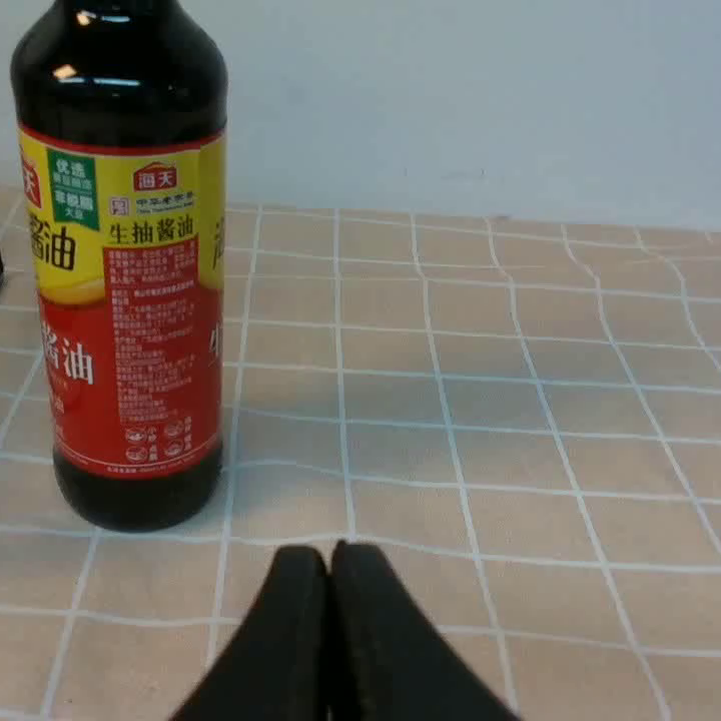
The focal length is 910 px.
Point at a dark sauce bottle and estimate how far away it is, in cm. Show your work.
Pixel: (125, 270)
Endpoints: (34, 266), (222, 266)
Apparent size = 222 − 34 = 188 px
True size ≈ 6.3 cm
Distance = focal length × true size / apparent size = 910 × 6.3 / 188 = 30.5 cm
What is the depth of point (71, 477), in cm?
35.9
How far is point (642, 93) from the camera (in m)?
0.583
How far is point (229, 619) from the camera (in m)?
0.343
